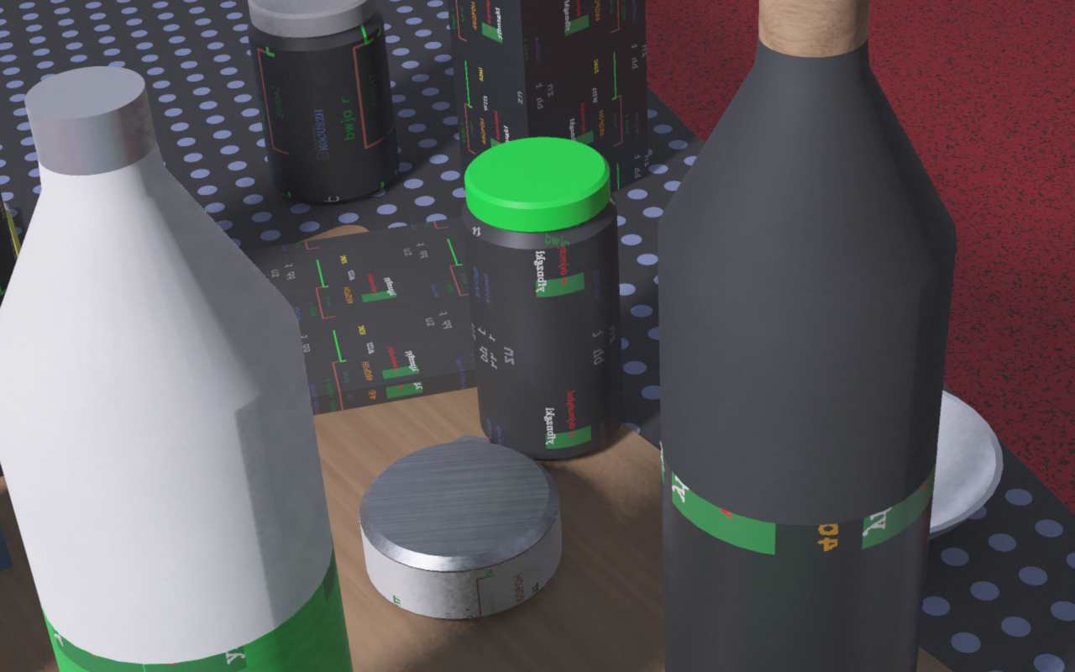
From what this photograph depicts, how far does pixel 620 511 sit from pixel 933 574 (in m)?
0.14

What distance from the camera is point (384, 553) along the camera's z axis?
71.1cm

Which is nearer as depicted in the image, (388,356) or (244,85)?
(388,356)

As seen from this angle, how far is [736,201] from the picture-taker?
0.48 metres

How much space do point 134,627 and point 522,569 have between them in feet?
0.84

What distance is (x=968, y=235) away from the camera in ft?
7.74

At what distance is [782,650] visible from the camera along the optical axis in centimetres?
55.2

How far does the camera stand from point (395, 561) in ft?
2.32

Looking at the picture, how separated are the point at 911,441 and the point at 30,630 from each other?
399 mm

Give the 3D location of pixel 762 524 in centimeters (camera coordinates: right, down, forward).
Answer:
(6.8, 5.7, 52.6)

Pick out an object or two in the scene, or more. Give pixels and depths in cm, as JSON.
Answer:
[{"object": "bottle", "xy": [157, 415], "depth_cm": 44.6}, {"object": "jar", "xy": [324, 97], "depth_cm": 98.0}]

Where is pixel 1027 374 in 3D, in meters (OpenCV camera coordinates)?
(0.590, 0.046, 2.087)

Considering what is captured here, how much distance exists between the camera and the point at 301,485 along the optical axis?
0.49 metres

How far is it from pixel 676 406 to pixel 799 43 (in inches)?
4.79

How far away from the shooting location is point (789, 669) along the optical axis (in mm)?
556

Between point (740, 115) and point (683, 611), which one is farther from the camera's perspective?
point (683, 611)

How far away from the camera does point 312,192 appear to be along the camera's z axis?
1.01 m

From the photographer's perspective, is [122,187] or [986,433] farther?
[986,433]
